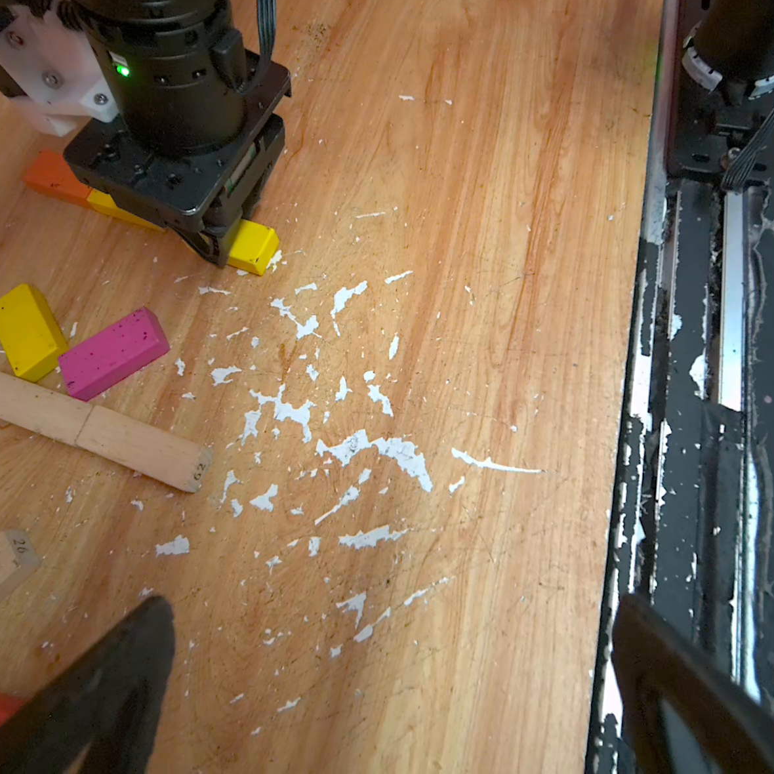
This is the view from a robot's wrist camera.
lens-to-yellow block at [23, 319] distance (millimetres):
288
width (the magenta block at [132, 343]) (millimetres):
31
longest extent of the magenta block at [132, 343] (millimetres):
65
